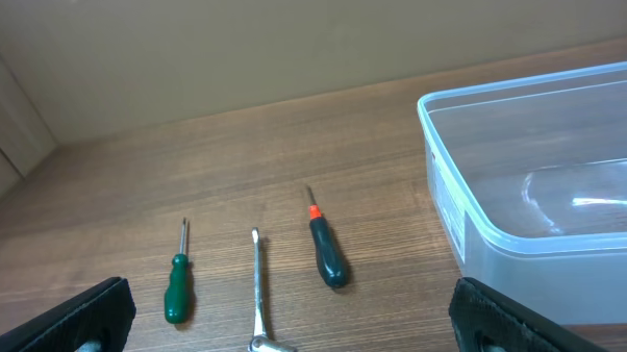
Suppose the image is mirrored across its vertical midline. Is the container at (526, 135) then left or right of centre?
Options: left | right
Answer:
left
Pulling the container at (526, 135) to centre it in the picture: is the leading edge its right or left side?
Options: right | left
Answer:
left
